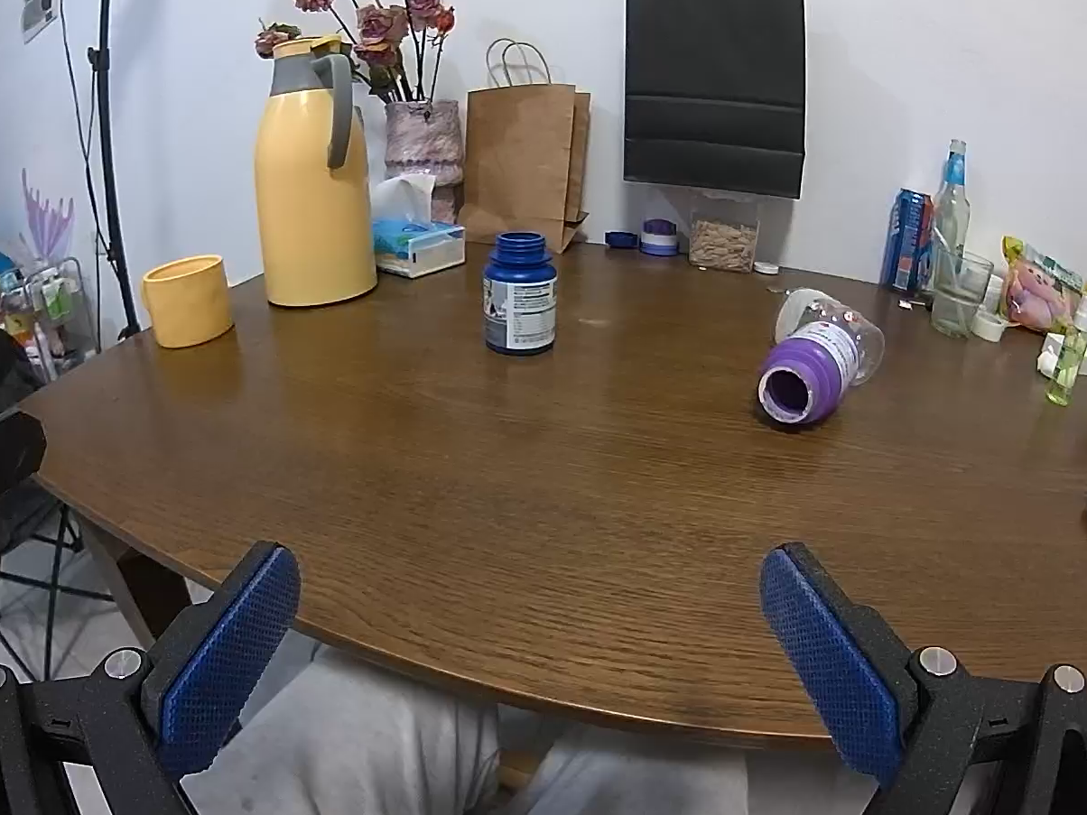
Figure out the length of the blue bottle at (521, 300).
Roughly 10.4 cm.
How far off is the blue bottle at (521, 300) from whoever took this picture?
Maybe 46.1 cm.
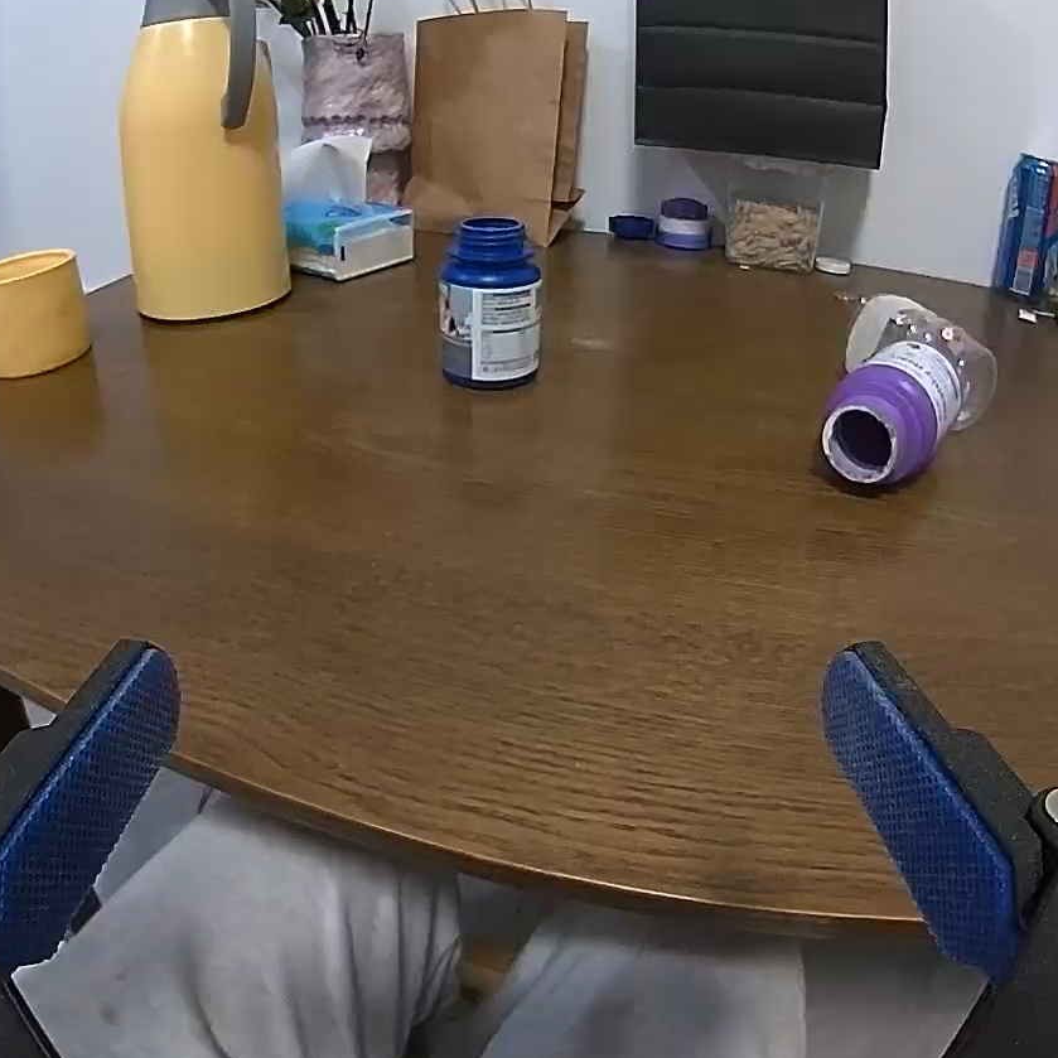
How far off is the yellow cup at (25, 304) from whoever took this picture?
Maybe 49.0 cm.
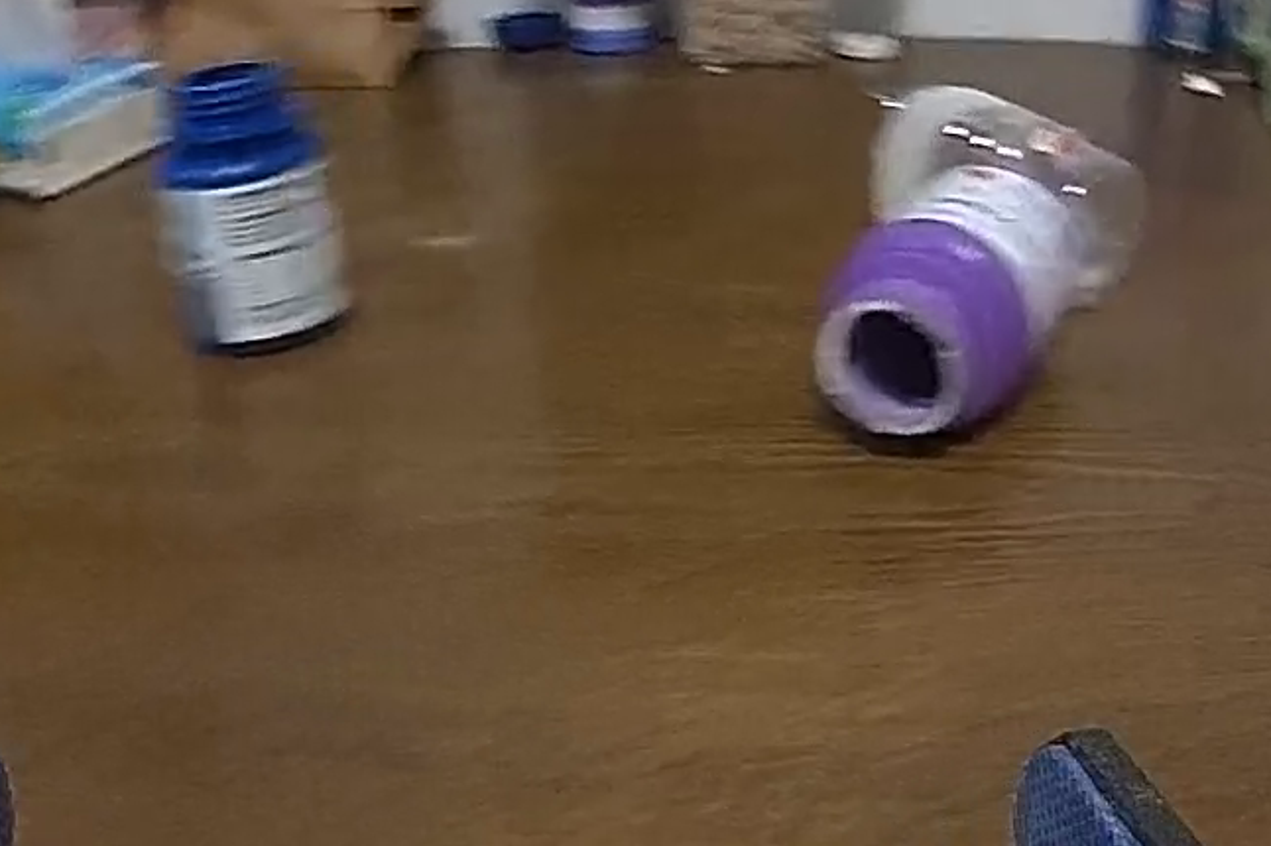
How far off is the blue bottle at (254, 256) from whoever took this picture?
Maybe 42.2 cm.
